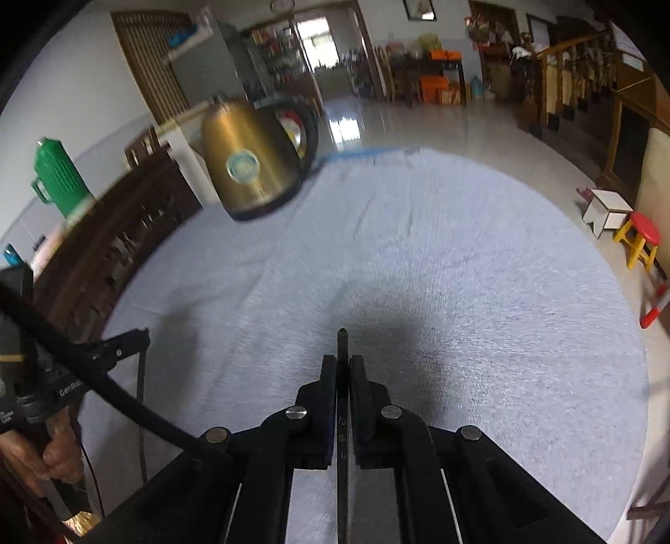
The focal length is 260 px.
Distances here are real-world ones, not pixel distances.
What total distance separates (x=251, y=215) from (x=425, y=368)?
357 millimetres

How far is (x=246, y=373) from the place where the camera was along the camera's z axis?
0.765ft

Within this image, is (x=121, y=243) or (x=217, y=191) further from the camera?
(x=121, y=243)

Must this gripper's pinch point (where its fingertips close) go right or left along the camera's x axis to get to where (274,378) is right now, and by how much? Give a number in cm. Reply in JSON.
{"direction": "left", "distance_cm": 6.1}

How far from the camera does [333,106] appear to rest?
11.218ft

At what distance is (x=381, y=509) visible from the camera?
0.441 feet

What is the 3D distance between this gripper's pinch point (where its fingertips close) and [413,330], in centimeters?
11.0

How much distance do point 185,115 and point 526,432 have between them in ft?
6.022

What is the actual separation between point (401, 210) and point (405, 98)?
12.890 feet

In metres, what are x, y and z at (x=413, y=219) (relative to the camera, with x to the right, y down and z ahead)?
(0.095, -0.097, 0.309)

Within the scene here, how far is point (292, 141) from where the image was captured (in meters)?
0.380

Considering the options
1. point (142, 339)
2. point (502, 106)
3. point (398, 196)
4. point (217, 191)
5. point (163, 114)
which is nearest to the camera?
point (142, 339)

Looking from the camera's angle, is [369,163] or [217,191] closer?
[217,191]

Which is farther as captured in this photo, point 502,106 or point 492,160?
point 502,106

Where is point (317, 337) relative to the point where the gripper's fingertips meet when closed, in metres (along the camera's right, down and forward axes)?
(-0.022, 0.004, 0.110)

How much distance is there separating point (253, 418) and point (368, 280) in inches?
6.97

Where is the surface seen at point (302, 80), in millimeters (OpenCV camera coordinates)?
(-585, -3365, 2946)

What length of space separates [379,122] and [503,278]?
2976mm

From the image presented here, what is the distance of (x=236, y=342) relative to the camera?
259mm

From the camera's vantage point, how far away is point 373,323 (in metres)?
0.234

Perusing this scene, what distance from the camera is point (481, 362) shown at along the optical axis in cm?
18.4

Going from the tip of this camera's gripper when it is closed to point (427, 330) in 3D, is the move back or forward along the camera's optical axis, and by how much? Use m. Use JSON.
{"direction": "forward", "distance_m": 0.085}

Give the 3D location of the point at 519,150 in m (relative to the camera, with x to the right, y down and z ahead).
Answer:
(1.535, -1.230, 1.522)

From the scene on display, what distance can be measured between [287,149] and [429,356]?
369 mm

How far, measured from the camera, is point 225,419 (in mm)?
206

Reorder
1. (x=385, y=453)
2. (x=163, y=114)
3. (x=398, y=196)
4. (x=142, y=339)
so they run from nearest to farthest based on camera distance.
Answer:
(x=385, y=453), (x=142, y=339), (x=398, y=196), (x=163, y=114)

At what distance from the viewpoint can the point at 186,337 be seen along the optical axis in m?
0.284
